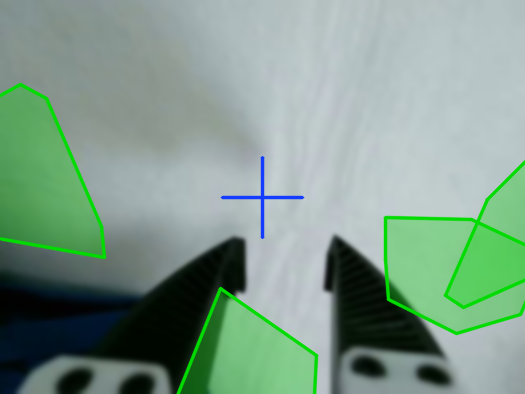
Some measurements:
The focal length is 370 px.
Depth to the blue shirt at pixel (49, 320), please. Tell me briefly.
Its depth is about 161 millimeters.

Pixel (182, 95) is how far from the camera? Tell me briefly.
It's about 146 millimeters away.

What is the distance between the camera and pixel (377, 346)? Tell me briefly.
Roughly 83 millimeters from the viewpoint.

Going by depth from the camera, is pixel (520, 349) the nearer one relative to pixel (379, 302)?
No

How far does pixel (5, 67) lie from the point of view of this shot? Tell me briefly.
143 millimeters, roughly.

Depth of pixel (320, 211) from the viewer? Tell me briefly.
About 165 millimeters from the camera.

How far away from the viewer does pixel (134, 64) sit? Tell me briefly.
142 millimeters.

